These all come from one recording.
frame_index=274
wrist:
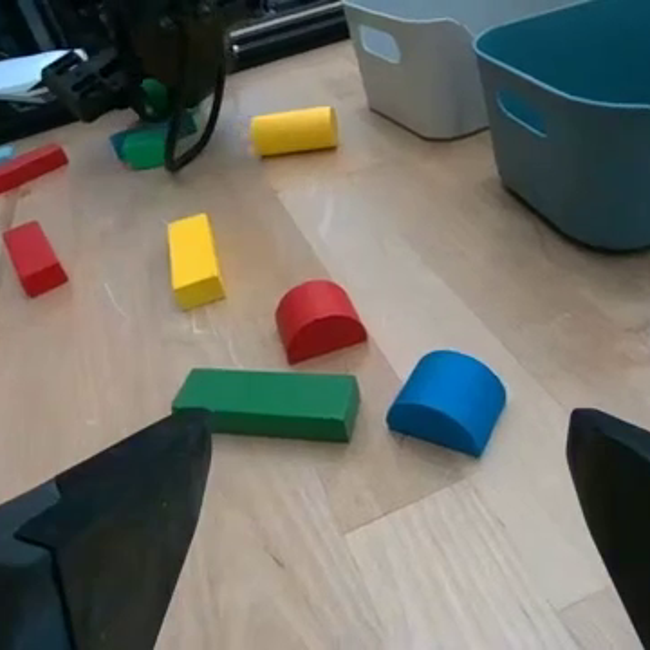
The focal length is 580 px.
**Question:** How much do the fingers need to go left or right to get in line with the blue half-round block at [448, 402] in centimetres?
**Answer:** right: 3.0 cm

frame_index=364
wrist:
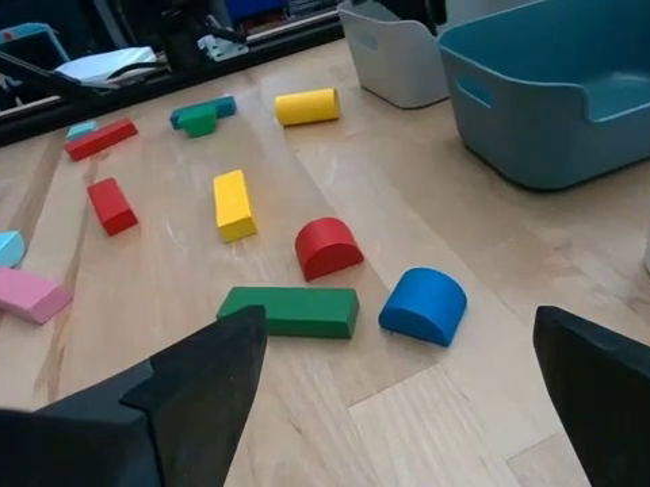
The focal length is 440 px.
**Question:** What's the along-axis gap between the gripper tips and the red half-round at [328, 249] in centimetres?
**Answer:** 14.2 cm

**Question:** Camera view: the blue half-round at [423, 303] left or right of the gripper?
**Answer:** right

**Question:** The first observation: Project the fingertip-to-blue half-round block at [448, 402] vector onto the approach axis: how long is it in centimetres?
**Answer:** 8.8 cm

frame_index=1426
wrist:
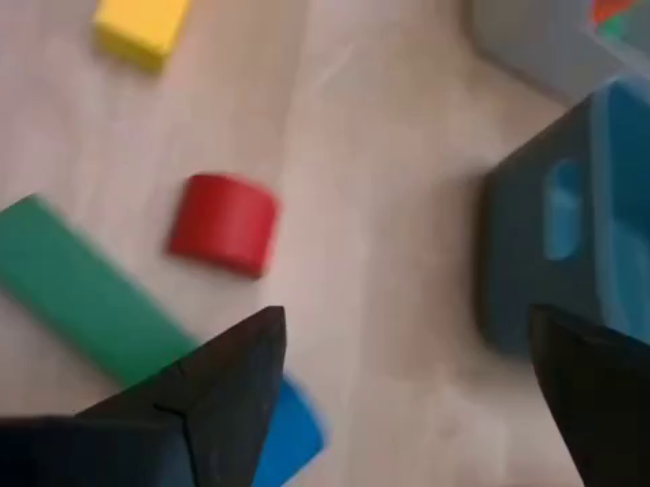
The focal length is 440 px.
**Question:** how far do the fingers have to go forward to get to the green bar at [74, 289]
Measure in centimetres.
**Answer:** 2.0 cm

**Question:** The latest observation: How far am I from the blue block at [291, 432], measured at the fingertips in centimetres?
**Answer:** 6.8 cm

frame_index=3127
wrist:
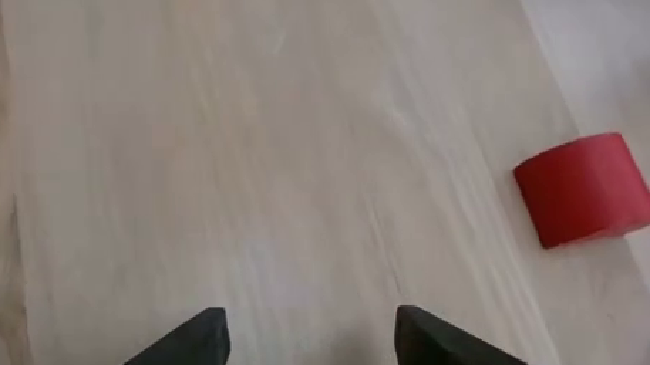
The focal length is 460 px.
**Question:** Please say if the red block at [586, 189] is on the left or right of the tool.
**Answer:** right

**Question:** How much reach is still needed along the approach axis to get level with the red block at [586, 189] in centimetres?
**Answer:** 4.0 cm

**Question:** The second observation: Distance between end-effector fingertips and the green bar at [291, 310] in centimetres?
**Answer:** 12.9 cm

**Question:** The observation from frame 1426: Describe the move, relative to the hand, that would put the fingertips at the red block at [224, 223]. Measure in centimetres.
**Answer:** left: 5.7 cm, up: 0.9 cm and forward: 4.9 cm

